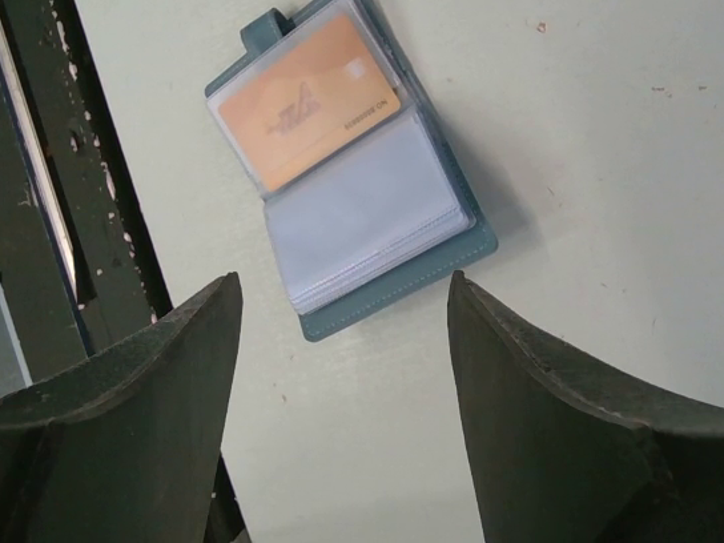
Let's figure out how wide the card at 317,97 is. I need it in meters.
0.054 m
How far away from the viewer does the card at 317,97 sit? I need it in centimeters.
28.8 cm
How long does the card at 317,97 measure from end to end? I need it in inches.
3.4 in
